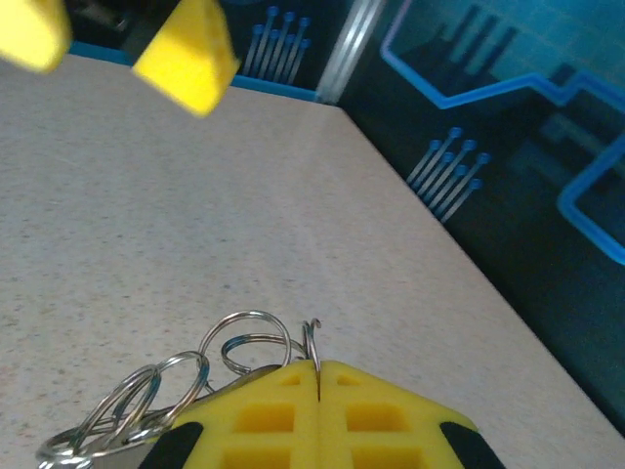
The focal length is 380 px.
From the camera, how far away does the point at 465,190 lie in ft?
2.131

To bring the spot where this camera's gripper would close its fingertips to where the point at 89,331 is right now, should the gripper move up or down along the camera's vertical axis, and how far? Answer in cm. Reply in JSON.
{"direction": "down", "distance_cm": 3.8}

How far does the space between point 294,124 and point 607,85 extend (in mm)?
472

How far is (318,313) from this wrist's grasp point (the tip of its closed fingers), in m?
0.320

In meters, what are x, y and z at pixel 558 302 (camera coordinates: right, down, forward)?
(0.349, 0.091, 0.541)

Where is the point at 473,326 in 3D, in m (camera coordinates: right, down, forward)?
(0.210, 0.117, 0.502)

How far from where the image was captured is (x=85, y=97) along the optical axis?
50.8cm

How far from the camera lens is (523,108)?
0.568 m

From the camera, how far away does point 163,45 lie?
19.6 cm

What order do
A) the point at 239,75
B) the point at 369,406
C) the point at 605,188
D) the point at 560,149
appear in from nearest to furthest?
the point at 369,406, the point at 605,188, the point at 560,149, the point at 239,75

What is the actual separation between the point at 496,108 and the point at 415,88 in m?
0.175

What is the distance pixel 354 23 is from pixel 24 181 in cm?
68.7

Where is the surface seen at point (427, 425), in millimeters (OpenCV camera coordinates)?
(19, 31, 62)

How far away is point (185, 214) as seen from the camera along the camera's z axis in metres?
0.431

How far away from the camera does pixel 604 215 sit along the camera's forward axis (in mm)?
495

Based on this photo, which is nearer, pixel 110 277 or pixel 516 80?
pixel 110 277

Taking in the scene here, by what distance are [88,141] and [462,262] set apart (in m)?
0.550

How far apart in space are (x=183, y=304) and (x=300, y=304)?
0.394 feet

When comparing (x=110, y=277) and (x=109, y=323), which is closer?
(x=109, y=323)

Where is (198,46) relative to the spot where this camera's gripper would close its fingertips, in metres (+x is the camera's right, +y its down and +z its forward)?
(-0.058, -0.129, 0.094)

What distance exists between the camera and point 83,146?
441mm

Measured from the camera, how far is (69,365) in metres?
0.274

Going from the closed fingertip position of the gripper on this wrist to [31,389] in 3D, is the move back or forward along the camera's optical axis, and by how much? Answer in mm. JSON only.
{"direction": "forward", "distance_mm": 162}

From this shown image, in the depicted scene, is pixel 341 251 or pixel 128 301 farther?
pixel 341 251

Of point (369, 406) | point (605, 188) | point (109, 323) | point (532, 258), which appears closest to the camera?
point (369, 406)

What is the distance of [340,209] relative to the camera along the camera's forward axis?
0.571 m

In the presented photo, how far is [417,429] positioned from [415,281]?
1.555 feet
